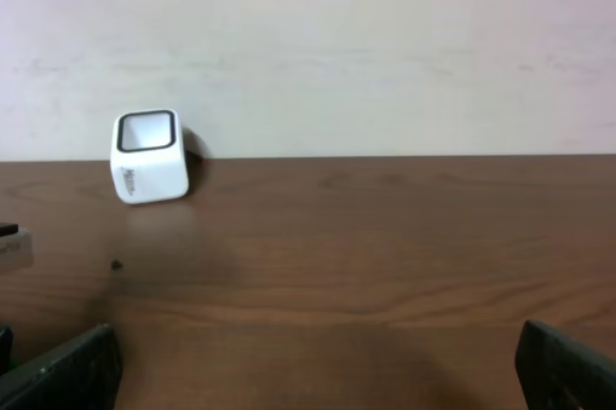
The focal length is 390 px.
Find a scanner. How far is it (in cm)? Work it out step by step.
Location: (148, 156)
Opposite edges: (110, 161), (186, 151)
Size in pixels = √((186 − 110)² + (161 − 151)²) = 77 px
Actual size ≈ 8.9 cm
Depth = focal length × actual size / size in pixels = 390 × 8.9 / 77 = 45.1 cm
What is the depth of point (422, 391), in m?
0.266
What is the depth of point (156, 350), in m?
0.303
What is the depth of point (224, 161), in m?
0.609
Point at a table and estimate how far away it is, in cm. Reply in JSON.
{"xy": [414, 242], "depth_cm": 41.4}
